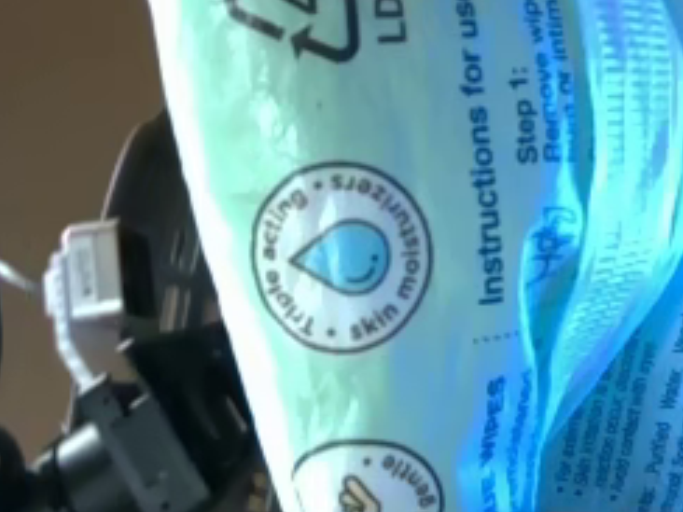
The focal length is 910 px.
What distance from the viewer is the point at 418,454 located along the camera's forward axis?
0.236 feet

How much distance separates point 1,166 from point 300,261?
0.955m

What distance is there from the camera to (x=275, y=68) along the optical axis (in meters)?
0.071

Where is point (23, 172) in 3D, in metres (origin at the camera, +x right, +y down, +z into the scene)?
(-0.324, -0.089, 0.963)

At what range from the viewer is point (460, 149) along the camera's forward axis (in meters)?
0.072

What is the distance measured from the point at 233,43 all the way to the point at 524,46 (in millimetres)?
24

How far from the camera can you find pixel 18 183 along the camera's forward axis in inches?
38.04

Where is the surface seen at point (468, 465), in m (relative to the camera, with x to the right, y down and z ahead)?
(0.010, 0.017, 0.073)

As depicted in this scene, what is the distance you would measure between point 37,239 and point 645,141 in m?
0.959

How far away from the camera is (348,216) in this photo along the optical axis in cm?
7.1

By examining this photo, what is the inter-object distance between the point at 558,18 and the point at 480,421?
0.035m

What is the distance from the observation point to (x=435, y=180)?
0.071 m

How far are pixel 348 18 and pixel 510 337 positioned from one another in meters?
0.029

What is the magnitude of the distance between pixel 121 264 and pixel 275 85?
32.9cm

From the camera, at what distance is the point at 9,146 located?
0.955m

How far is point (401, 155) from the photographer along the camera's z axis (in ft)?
0.232

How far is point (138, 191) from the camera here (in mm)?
488

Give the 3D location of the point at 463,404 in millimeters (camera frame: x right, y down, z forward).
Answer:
(10, 12, 72)
